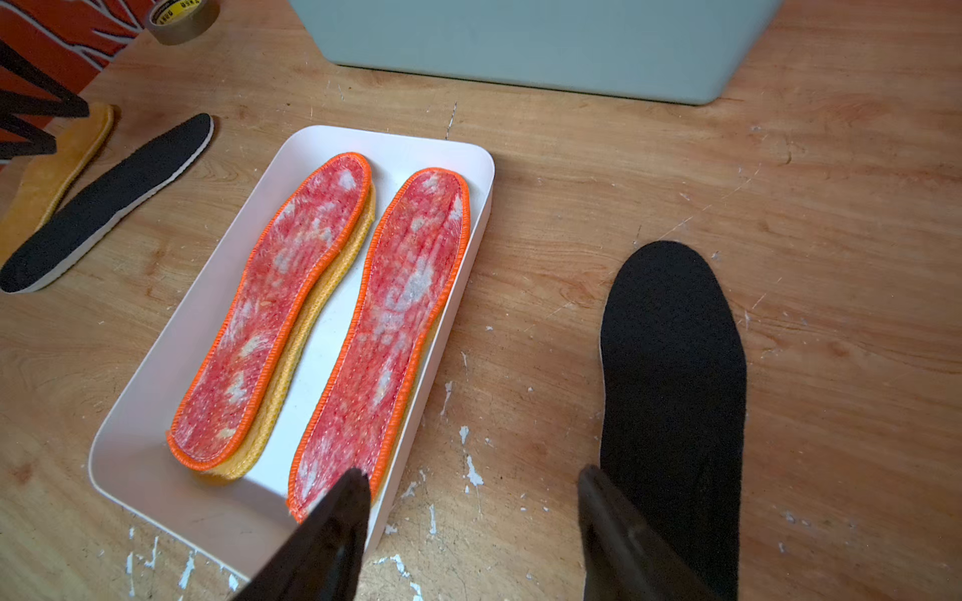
If this photo were placed immediately to the right of another photo, would the red-and-white mottled insole located at (305, 234) be closer to the join than to this photo's outer edge?
1. no
2. yes

2

To widen the gap between the black insole located at (673, 355) and the red-and-white mottled insole located at (305, 234), which way in the picture should the black insole located at (673, 355) be slid, left or right?
1. left
2. right

2

